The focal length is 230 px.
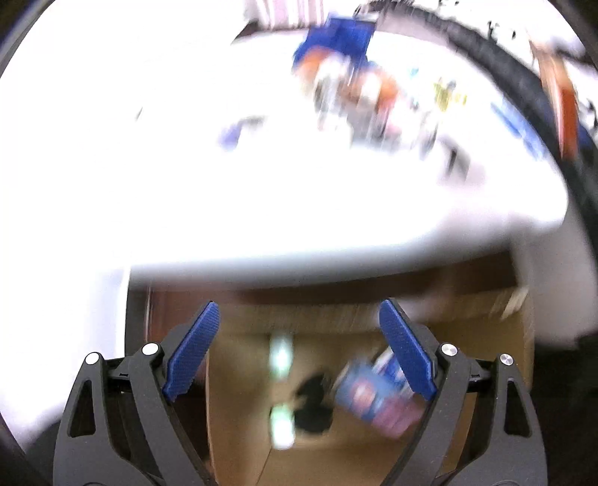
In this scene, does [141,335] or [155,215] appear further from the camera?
[141,335]

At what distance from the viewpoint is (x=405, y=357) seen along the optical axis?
7.9cm

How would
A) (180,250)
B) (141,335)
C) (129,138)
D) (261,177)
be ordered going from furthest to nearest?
(141,335), (129,138), (261,177), (180,250)

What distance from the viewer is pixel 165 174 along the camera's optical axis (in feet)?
0.622

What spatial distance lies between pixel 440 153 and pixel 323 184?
0.413 feet

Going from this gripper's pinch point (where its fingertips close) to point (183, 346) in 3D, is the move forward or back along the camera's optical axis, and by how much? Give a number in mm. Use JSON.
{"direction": "back", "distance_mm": 58}

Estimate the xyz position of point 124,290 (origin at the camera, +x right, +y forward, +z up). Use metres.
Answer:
(-0.417, 0.415, -0.109)

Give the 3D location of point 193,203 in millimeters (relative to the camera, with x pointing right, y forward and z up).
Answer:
(-89, 172, 33)

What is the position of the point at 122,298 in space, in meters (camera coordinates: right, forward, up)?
(-0.420, 0.404, -0.128)

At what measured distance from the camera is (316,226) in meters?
0.153

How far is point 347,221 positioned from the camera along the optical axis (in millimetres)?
154

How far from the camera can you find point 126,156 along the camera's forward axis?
20.7 cm

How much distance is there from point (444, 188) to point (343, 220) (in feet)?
0.326

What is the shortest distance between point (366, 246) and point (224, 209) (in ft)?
0.352

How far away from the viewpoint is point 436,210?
0.156m

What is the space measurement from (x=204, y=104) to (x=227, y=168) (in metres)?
0.135

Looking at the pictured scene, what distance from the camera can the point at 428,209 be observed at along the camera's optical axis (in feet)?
0.515

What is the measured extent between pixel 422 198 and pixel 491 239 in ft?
0.287

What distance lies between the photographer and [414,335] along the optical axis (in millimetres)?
77

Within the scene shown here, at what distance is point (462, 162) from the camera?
0.178m

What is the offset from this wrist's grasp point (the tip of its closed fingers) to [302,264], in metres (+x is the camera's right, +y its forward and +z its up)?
(0.001, 0.026, 0.021)

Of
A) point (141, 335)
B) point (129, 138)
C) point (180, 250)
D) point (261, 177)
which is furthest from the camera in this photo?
point (141, 335)

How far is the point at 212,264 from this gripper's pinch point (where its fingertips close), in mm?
71

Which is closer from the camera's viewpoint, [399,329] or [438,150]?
[399,329]

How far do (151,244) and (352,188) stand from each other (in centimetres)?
16.5

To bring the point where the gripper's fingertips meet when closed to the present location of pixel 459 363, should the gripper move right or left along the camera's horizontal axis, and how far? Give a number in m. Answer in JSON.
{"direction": "right", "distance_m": 0.055}

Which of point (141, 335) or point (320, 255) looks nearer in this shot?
point (320, 255)
